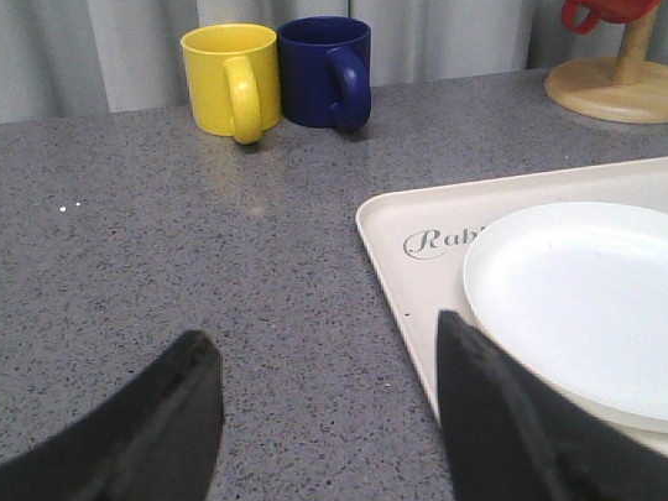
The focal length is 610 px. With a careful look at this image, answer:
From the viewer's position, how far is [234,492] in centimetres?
27.8

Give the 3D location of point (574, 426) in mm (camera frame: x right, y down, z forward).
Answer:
(31, 23, 81)

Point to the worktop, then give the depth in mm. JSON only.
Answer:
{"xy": [115, 269], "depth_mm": 412}

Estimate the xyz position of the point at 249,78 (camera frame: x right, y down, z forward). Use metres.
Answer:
(-0.073, -0.147, 0.514)

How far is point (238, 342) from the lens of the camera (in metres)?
0.353

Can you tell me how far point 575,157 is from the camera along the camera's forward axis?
1.701ft

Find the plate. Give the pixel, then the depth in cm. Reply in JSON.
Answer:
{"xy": [603, 311], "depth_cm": 36.1}

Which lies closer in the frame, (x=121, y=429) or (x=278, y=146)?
(x=121, y=429)

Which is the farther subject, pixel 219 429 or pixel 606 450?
pixel 219 429

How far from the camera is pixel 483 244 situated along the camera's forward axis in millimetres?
394

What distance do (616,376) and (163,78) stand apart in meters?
0.506

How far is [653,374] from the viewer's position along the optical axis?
32.3cm

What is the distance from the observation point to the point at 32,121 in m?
0.613

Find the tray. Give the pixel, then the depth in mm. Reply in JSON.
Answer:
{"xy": [423, 223], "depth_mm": 443}

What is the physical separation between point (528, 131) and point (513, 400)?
512 millimetres

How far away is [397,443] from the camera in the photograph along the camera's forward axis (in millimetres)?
297

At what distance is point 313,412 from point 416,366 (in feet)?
0.193

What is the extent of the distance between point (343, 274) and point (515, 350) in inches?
4.71

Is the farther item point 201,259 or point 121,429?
point 201,259

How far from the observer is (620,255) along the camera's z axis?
402 mm
